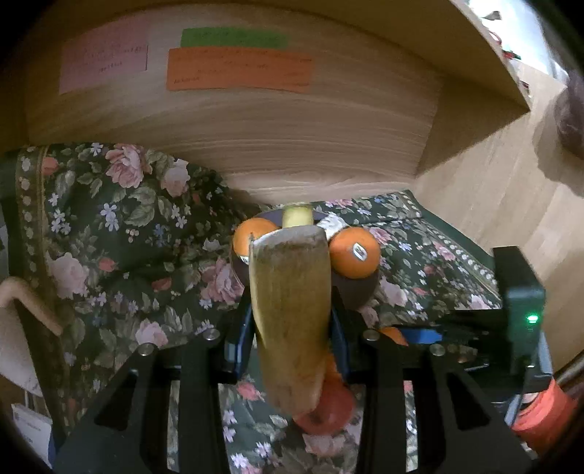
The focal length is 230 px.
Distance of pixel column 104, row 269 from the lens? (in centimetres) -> roughly 17.7 cm
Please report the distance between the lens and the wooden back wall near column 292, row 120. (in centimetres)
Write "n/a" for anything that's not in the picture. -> roughly 30.8 cm
